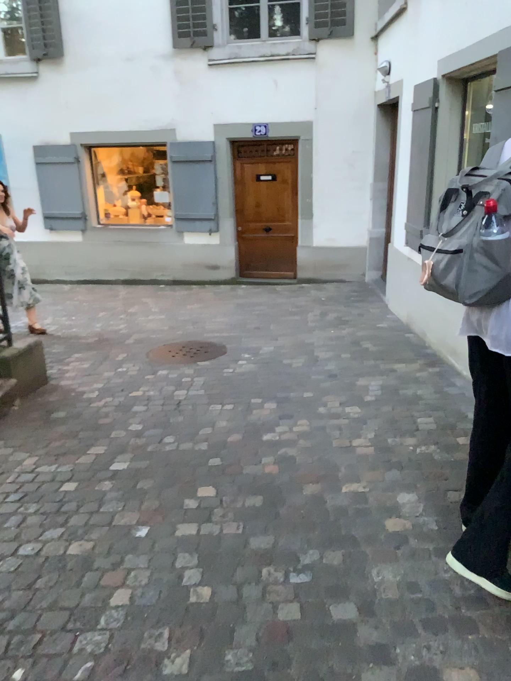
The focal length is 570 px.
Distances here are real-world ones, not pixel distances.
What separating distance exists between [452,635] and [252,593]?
66 cm

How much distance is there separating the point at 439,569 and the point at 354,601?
360 millimetres

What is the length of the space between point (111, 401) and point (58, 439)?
624 mm

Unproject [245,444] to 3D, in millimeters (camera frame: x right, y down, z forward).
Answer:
(-54, 627, 3211)

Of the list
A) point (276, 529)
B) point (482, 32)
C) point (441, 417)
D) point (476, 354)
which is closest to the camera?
point (476, 354)

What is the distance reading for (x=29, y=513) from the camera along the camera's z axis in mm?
2631

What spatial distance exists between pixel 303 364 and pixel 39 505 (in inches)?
96.3

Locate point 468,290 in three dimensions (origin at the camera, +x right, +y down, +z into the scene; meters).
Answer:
(0.62, -0.12, 1.65)

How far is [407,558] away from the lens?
2129 millimetres

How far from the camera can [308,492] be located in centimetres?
265

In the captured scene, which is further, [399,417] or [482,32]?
[482,32]

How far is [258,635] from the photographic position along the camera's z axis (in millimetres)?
1812

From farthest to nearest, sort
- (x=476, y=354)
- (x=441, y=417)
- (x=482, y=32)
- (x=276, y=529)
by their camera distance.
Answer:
(x=482, y=32) > (x=441, y=417) > (x=276, y=529) > (x=476, y=354)

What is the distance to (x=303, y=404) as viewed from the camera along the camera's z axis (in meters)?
3.76

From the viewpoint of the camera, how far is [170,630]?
73.0 inches

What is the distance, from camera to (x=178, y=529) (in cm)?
242

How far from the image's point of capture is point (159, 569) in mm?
2166

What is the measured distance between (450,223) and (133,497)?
1.88 meters

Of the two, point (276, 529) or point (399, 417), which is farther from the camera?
point (399, 417)

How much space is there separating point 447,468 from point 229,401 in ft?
5.22

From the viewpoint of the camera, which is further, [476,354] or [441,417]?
[441,417]

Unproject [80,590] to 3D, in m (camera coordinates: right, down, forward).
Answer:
(-0.64, 0.94, 2.08)

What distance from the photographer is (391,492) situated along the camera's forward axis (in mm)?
2586
